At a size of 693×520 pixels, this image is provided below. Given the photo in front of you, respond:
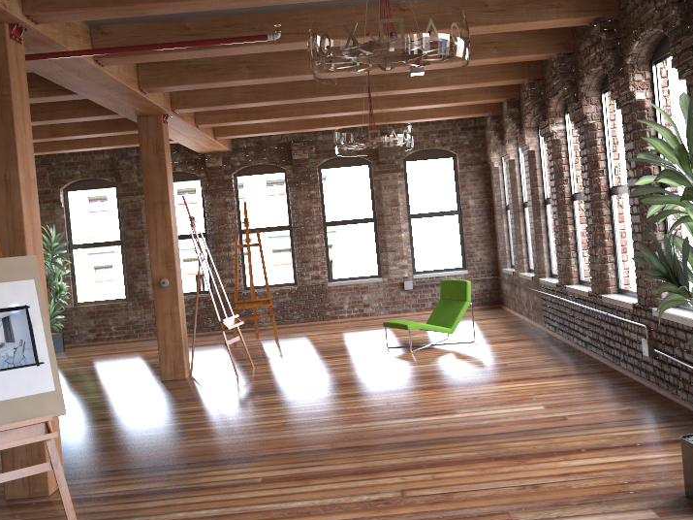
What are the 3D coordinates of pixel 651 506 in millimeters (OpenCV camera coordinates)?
(1557, 1257, 4351)

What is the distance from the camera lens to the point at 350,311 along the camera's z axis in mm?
14903

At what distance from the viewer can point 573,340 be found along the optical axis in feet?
32.2

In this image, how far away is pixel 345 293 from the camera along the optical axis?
14887mm

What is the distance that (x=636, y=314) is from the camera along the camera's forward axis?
7.40 metres

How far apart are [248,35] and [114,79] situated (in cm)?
146

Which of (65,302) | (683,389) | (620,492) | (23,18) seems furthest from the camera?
(65,302)

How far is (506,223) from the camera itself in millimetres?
14277

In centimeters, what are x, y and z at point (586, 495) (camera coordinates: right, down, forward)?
(130, 127, 463)

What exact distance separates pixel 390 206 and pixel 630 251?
7.19 m

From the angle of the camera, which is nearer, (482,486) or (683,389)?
(482,486)

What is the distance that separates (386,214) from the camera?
14.8 meters

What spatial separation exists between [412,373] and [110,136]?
652cm

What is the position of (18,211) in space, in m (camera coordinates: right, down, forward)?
(-2.12, -0.32, 5.64)

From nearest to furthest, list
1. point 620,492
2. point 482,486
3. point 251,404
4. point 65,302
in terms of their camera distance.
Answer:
1. point 620,492
2. point 482,486
3. point 251,404
4. point 65,302

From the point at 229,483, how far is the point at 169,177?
209 inches

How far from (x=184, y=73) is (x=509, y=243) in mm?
7390

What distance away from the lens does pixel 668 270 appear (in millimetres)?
4206

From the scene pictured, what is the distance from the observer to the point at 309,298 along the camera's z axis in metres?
14.9

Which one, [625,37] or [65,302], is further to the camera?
[65,302]

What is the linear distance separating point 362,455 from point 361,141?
3383mm

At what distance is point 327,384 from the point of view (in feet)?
29.0
